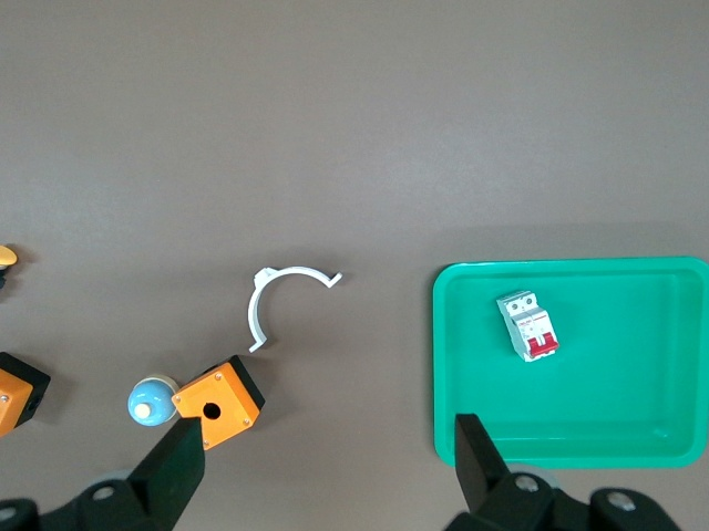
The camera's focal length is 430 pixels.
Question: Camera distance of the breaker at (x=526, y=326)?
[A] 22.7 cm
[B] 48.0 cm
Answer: B

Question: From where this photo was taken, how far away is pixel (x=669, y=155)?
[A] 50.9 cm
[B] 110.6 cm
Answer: A

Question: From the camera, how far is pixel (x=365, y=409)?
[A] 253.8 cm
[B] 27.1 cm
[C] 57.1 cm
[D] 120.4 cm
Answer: C

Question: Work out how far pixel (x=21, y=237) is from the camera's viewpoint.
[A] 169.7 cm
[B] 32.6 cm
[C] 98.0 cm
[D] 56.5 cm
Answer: D

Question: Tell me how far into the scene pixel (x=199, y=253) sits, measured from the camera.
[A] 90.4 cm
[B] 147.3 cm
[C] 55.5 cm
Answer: C

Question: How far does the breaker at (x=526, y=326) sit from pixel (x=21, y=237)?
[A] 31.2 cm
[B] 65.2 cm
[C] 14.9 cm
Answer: B

